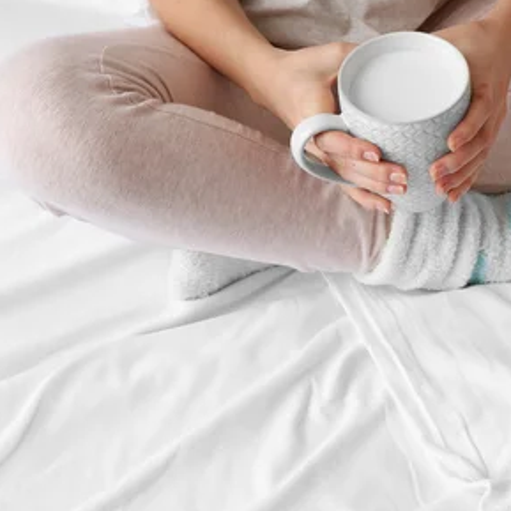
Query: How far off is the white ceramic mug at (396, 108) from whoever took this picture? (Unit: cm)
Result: I'd say 113 centimetres.
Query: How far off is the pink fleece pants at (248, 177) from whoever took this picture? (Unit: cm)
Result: I'd say 129 centimetres.
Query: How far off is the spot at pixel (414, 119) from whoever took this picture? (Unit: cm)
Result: I'd say 112 centimetres.
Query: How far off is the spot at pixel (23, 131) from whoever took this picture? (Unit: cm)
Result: I'd say 125 centimetres.
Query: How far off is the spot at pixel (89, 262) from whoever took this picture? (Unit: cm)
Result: I'd say 142 centimetres.
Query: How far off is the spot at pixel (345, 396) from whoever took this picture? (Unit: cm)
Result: I'd say 132 centimetres.
